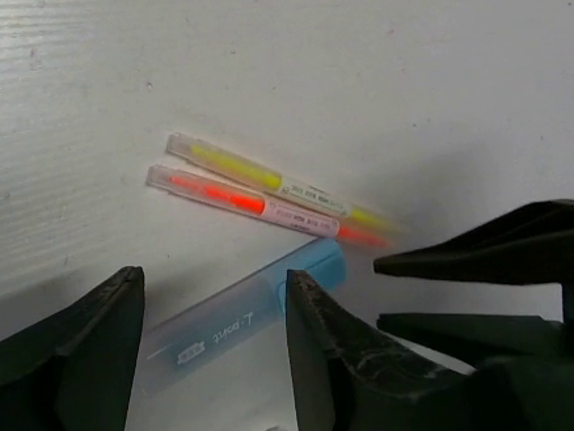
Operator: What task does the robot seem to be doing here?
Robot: Handling pens and a case, perhaps packing them
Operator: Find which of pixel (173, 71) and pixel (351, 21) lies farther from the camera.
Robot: I'd go with pixel (351, 21).
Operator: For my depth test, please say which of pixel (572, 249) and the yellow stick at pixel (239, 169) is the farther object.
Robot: The yellow stick at pixel (239, 169).
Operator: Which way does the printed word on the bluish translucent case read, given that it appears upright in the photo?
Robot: It isn't upright; the print is upside down
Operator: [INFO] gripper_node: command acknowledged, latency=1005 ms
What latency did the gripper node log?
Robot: 1005 ms
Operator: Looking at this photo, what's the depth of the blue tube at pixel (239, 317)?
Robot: About 21.4 cm.
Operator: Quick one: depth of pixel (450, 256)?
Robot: 22.0 cm or so.
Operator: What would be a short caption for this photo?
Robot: Two bright pens and a bluish case near black grippers
